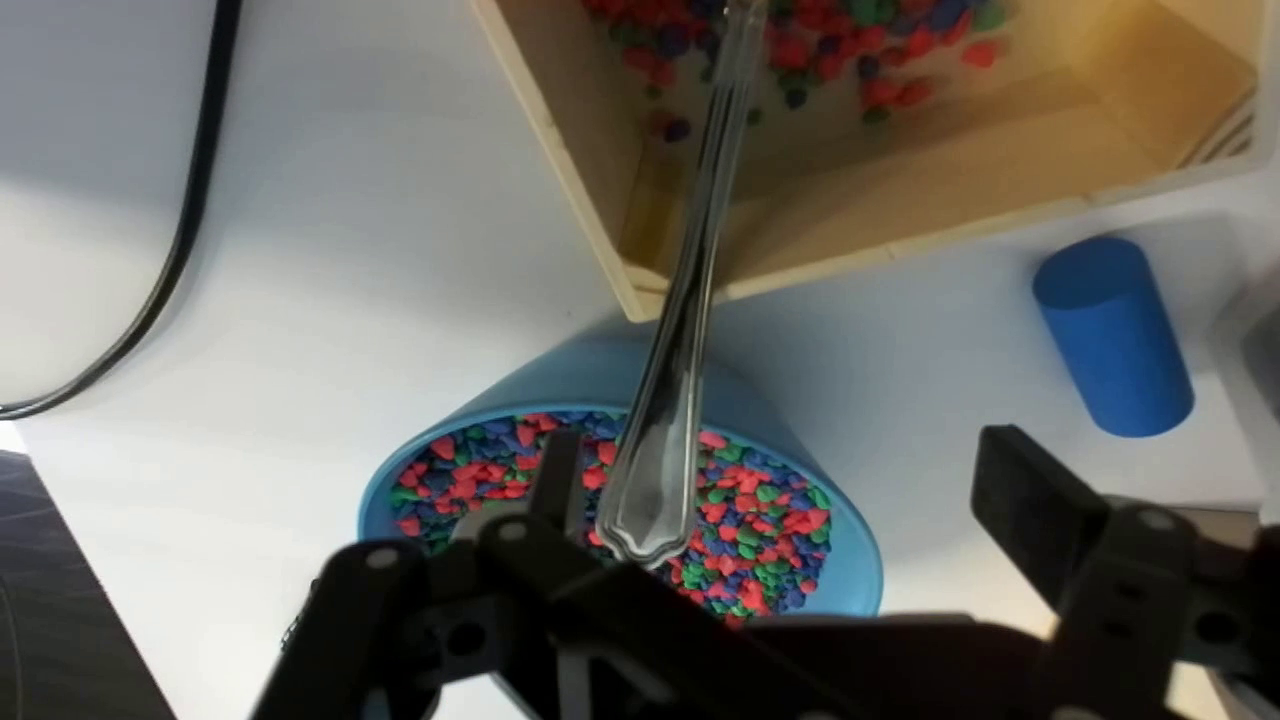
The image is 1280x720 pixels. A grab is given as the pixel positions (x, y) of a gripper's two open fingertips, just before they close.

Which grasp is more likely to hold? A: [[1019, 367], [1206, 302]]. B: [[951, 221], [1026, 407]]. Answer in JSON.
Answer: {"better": "A", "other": "misses"}

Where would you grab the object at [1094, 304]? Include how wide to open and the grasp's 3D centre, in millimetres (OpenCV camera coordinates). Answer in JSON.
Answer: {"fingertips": [[1018, 357], [1198, 289]], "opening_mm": 53, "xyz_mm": [146, -13, 234]}

